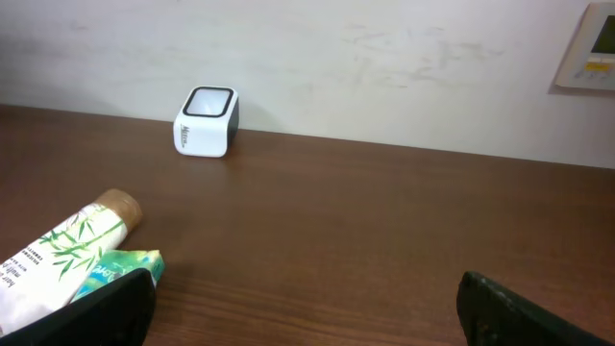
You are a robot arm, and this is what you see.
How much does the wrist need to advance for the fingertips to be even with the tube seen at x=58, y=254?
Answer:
About 13 centimetres
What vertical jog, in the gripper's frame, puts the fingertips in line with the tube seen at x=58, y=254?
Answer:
Down: 10 centimetres
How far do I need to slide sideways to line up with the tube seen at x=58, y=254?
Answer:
Left: 21 centimetres
